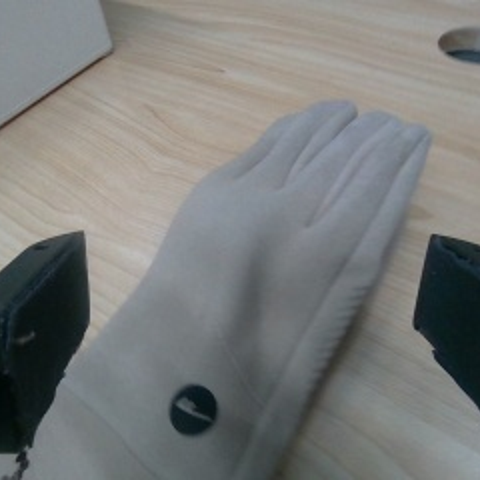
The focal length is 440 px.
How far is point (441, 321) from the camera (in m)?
0.09
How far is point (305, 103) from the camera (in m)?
0.28
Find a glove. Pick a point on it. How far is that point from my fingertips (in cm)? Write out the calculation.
Where the fingertips would meet: pixel (243, 264), depth ≈ 11.2 cm
Glove: pixel (277, 263), depth ≈ 16.6 cm
Forward = object depth - fingertip depth = 16.6 - 11.2 = 5.4 cm
Right of the fingertips ≈ 1.7 cm
Down from the fingertips ≈ 0.2 cm
Total distance = √(forward² + right² + down²) = √(5.4² + 1.7² + 0.2²) = 5.7 cm
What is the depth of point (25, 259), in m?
0.09
